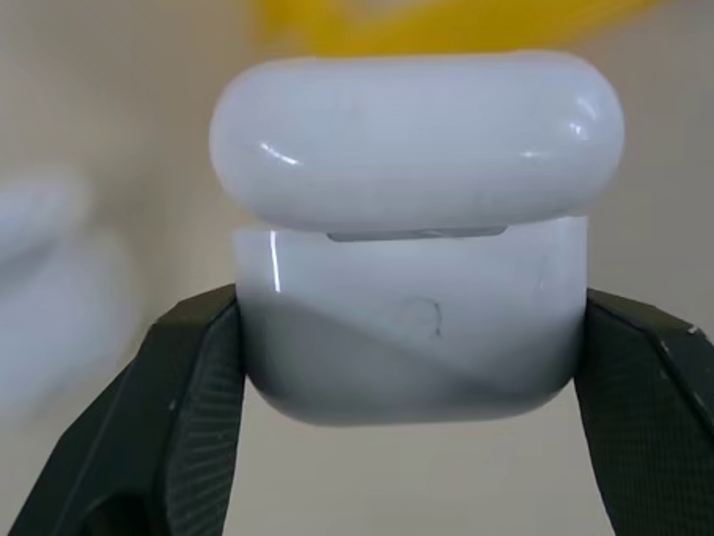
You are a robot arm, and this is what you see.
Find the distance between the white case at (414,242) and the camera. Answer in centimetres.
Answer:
About 8.3 centimetres from the camera.
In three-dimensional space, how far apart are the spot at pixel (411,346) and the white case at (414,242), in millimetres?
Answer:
I'd say 14 millimetres.
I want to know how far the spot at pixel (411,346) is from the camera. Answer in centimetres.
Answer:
I'd estimate 8.5 centimetres.
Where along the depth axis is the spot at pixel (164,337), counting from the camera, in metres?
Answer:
0.076 metres, roughly.
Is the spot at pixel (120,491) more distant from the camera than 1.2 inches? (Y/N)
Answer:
Y
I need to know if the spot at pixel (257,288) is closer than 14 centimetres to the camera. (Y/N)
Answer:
Y
